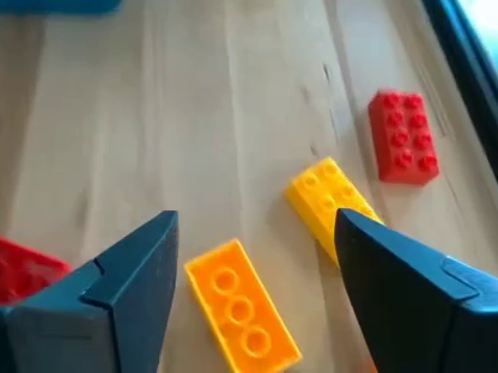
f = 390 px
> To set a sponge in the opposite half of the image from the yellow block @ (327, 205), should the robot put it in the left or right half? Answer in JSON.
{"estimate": "left"}
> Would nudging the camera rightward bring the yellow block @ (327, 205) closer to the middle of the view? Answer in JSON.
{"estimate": "yes"}
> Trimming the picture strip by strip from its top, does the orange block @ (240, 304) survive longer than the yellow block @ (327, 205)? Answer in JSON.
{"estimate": "yes"}
